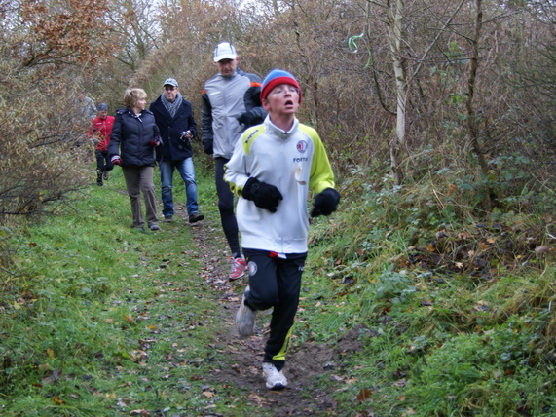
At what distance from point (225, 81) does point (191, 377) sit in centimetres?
404

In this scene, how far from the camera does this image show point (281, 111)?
14.7ft

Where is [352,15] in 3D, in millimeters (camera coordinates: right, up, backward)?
(1296, 3385, -10659)

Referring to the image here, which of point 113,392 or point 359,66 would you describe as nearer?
point 113,392

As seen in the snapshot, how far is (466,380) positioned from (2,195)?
3.69 metres

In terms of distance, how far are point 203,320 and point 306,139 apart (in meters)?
2.51

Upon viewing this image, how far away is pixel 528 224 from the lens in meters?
5.89

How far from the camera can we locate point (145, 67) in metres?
23.4

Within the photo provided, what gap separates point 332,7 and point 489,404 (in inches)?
358

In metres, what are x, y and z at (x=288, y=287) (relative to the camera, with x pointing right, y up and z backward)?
(0.08, -0.60, -4.58)

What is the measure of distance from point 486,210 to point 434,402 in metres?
3.14

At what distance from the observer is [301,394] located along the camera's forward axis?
4722mm

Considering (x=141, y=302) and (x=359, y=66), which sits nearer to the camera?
(x=141, y=302)

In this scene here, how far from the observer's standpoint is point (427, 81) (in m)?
8.64

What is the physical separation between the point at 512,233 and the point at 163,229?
6.37 meters

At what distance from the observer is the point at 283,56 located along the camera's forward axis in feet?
40.8

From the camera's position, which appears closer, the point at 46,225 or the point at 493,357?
the point at 493,357

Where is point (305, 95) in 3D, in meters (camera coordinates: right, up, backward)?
(0.51, 2.09, -11.32)

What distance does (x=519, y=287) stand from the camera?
4867 mm

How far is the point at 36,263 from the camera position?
20.3 feet

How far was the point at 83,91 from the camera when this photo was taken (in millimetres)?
12438

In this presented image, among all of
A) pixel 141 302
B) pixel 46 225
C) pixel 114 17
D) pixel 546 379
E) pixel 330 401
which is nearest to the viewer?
pixel 546 379

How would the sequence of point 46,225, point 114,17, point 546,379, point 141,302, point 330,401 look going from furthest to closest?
point 114,17 → point 46,225 → point 141,302 → point 330,401 → point 546,379
